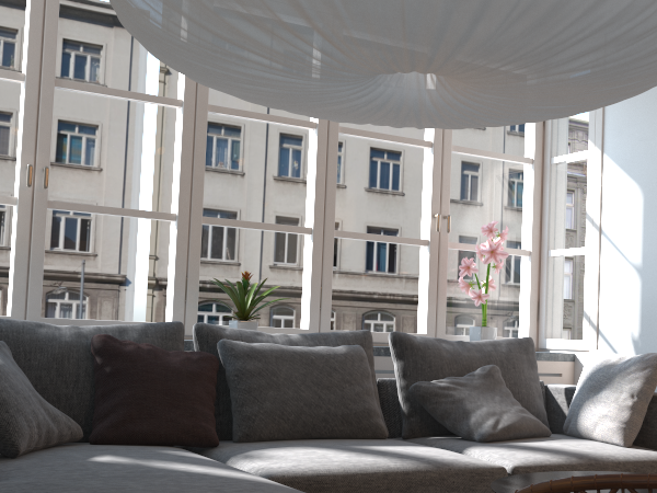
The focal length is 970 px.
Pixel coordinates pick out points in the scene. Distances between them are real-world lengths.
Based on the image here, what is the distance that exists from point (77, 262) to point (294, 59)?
5671cm

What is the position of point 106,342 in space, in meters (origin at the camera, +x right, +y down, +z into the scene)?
(-0.81, 0.36, 3.65)

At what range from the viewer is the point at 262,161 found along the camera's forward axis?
55330mm

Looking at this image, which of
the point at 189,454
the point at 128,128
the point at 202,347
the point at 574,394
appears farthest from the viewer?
the point at 128,128

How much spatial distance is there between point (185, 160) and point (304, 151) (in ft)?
167

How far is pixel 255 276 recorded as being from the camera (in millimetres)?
54637

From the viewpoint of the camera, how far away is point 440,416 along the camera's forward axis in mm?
4069

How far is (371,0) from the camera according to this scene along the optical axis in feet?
6.14

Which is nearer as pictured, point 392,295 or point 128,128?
point 392,295

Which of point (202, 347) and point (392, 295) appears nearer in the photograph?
point (202, 347)

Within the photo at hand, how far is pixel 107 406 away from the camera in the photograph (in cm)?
350

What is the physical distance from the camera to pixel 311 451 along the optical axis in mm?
3415

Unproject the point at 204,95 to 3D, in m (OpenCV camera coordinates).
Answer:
(-0.58, -0.70, 4.63)

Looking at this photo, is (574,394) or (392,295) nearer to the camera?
(574,394)

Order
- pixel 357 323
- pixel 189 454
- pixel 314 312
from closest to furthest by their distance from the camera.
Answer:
pixel 189 454 < pixel 314 312 < pixel 357 323

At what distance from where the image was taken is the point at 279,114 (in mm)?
55533

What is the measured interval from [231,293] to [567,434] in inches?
65.2

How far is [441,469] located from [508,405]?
0.92 metres

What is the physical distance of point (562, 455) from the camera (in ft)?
12.0

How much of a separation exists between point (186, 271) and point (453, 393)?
1366 mm

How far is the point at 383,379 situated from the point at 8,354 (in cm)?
165

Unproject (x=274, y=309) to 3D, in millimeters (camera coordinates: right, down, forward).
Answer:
(-2990, 3522, 54335)

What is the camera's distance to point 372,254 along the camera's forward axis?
178ft
